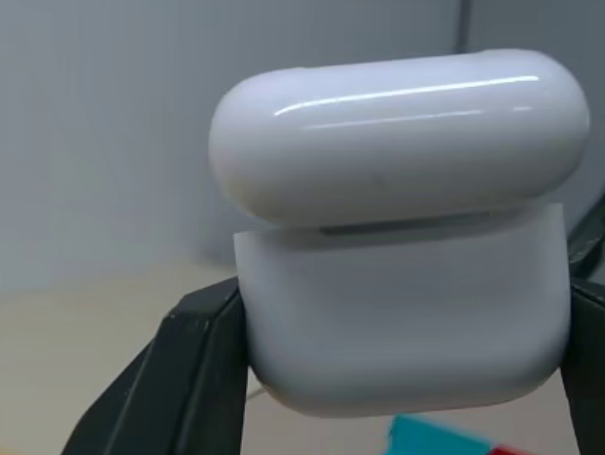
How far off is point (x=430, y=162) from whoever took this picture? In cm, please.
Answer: 7.5 cm
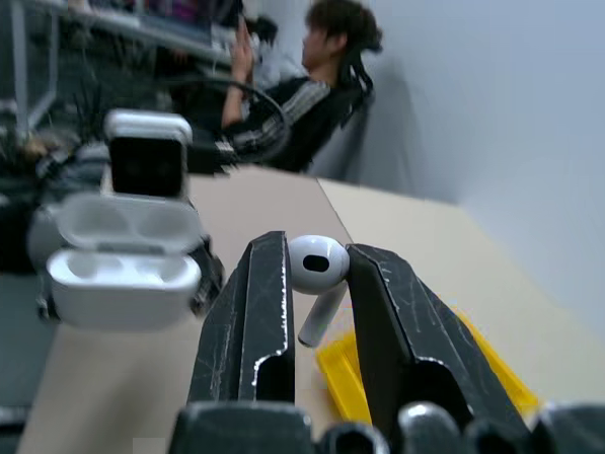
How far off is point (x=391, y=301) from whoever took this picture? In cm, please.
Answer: 6.9 cm
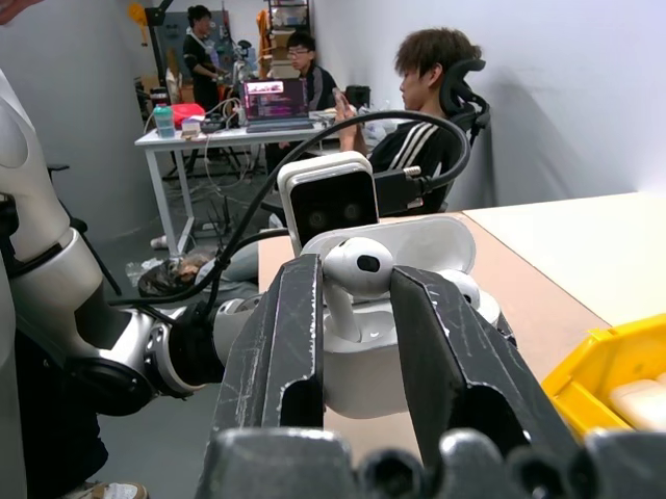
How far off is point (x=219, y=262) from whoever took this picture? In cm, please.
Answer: 27.4 cm
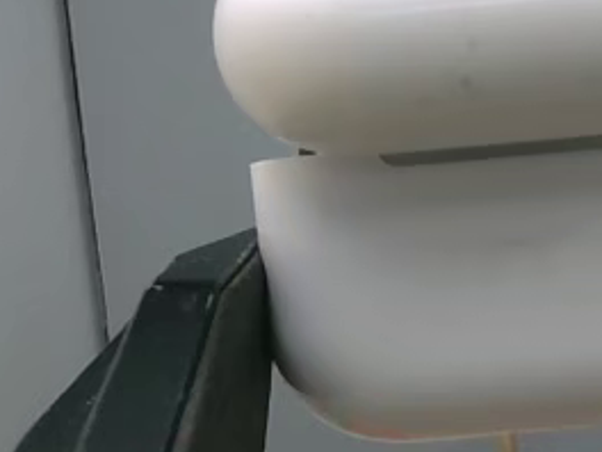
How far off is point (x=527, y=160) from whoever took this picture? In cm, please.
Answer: 8.4 cm
